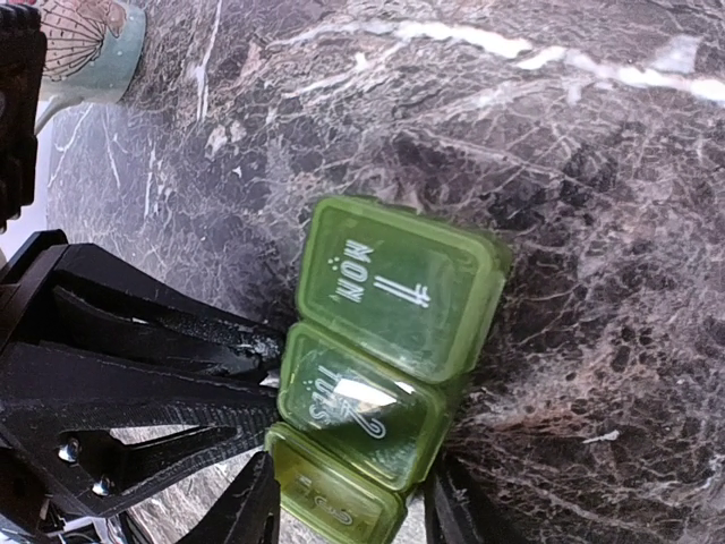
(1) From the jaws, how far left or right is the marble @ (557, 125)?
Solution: 44 millimeters to the right or so.
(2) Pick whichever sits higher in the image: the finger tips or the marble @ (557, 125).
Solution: The marble @ (557, 125) is higher in the image.
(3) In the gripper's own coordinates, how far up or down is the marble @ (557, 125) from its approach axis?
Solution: Move 85 millimeters up.
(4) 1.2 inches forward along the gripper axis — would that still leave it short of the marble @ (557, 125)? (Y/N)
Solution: N
